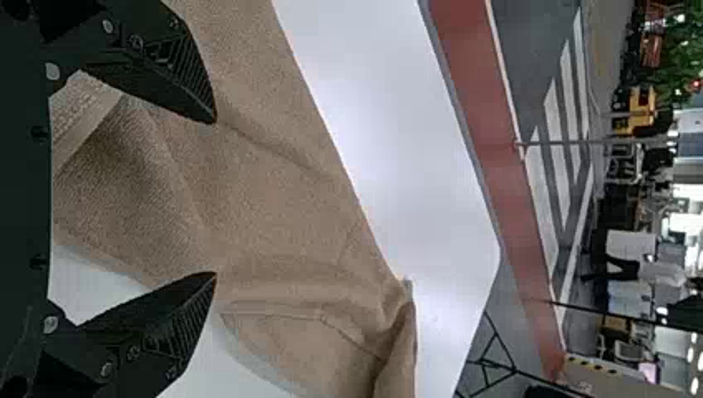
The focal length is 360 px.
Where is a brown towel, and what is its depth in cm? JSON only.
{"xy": [186, 196], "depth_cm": 25.5}
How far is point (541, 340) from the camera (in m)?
4.652
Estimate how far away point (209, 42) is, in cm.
26.2
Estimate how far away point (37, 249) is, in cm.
9.5
